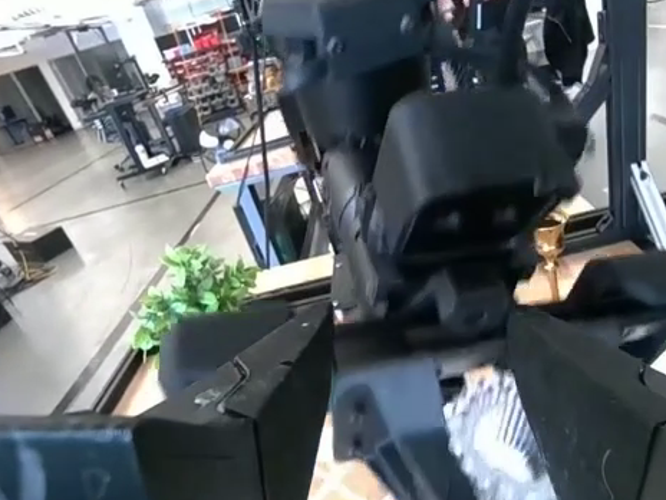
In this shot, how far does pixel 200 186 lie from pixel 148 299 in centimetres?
456.9

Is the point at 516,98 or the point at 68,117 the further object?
the point at 68,117

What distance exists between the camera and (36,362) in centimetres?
295.5

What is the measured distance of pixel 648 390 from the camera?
0.06 meters

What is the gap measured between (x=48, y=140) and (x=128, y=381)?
566.2 cm

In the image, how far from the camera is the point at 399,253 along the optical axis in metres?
0.14

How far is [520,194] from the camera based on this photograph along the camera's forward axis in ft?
0.41

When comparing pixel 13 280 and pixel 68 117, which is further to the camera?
pixel 68 117

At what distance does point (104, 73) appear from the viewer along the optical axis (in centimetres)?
490.2

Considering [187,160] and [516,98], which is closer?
[516,98]

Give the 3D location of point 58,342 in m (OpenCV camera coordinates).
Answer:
(-1.723, 0.585, 3.100)

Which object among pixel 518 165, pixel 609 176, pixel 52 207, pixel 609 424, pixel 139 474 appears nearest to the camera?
pixel 139 474

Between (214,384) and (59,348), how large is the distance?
135.72 inches

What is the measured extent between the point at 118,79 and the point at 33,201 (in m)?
1.45

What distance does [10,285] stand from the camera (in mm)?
4050

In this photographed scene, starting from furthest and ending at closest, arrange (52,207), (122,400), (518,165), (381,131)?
(52,207) → (122,400) → (381,131) → (518,165)

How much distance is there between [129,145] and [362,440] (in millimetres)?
5444

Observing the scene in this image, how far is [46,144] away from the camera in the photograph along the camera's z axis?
17.744 ft

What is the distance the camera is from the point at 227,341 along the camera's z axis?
140 mm

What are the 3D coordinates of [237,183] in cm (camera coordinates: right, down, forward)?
(-33.9, -24.1, 172.4)

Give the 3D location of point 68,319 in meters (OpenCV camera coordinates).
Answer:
(-1.801, 0.477, 3.361)

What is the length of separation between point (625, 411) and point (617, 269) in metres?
0.12

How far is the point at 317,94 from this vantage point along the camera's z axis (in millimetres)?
177
